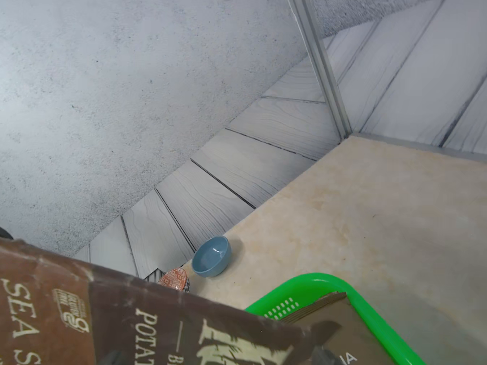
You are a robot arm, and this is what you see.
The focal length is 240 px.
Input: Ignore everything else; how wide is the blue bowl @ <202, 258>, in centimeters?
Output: About 11.0 centimeters.
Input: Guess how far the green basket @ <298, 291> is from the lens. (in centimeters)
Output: Approximately 34.8 centimeters.
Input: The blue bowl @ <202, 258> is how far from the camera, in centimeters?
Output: Close to 64.2 centimeters.
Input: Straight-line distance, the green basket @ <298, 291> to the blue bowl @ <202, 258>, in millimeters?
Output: About 335 millimeters.
